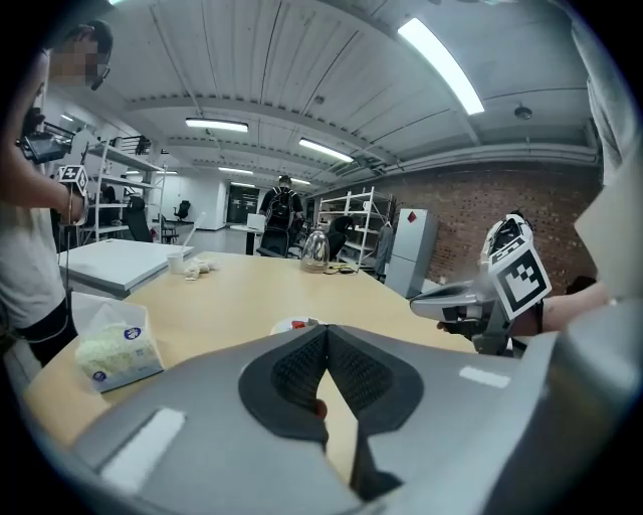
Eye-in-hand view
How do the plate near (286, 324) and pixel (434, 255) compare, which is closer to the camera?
The plate near (286, 324)
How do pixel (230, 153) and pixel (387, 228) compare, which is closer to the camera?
Pixel (387, 228)
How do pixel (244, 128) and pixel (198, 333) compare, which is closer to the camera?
Pixel (198, 333)
